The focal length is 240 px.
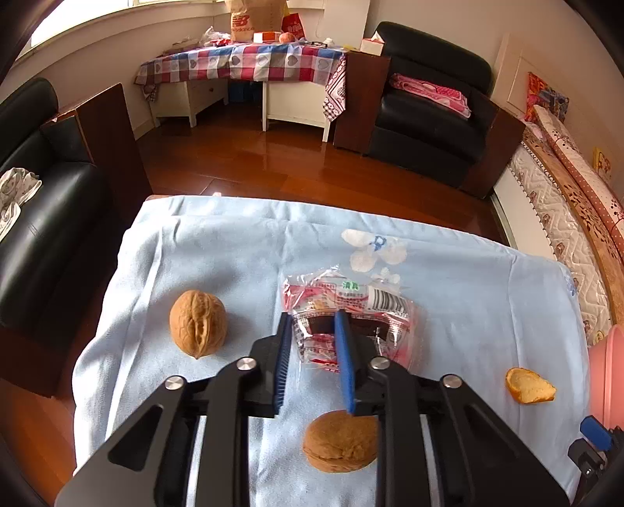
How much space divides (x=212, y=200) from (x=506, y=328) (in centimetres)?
26.9

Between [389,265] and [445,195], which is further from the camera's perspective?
[445,195]

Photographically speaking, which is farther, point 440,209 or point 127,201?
point 440,209

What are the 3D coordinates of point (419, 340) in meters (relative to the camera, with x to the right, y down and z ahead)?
(0.071, 0.056, 0.143)

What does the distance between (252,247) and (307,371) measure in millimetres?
86

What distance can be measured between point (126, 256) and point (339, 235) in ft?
0.51

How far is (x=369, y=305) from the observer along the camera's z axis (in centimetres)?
13.1

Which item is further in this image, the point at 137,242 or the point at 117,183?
the point at 117,183

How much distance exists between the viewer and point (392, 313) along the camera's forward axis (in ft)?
0.43

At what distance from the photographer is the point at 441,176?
1.07m

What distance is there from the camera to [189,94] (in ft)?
3.50

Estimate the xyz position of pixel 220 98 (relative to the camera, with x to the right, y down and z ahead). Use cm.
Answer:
(-67.1, -115.5, 137.5)

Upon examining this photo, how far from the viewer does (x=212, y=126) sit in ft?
4.15

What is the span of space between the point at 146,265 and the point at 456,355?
0.22m

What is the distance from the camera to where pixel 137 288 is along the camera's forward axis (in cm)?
12.6

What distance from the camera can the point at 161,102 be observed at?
1.11 meters

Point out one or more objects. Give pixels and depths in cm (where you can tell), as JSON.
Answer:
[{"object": "paper bag", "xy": [254, 17]}, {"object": "clear red-printed wrapper", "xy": [351, 307]}, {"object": "blue-sheeted bed", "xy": [468, 296], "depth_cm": 16.2}]

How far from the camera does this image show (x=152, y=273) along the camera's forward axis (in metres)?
0.13
